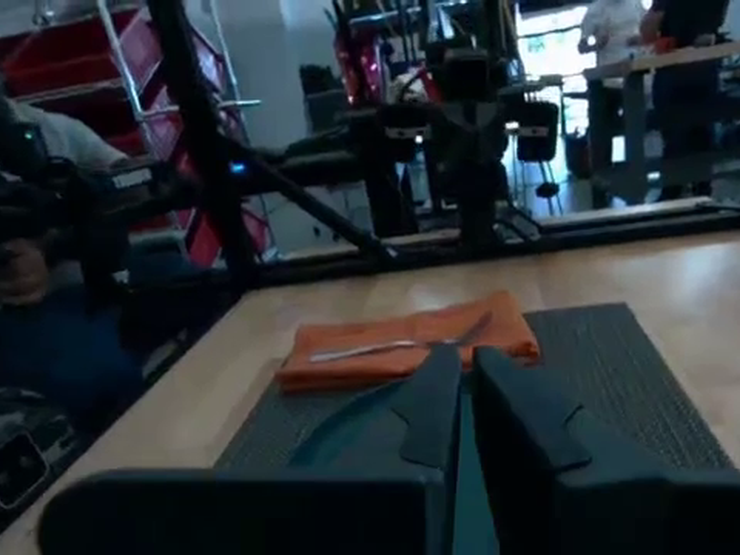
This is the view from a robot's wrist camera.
- Out of point (310, 440) and point (87, 463), which one is the farther away?
= point (87, 463)
- From the camera, how far is point (526, 353) (inches)? Leave out the unit.
= 17.1
- From the camera, how far is point (634, 369) (inches)? Leave out the unit.
= 15.6
- Point (361, 356) farther than point (375, 443) by (inches)? Leave out the unit.
= 16.8
- Could you work out the distance between point (79, 51) and point (526, 353) (inches)? Leave out the unit.
= 95.1
- Give me the range from the camera to point (79, 51). (Unit: inches) Leave out the unit.
= 85.7
- Judging from the image, how far is point (634, 369) from point (87, 463) (inches)? Leave out the unit.
= 18.5
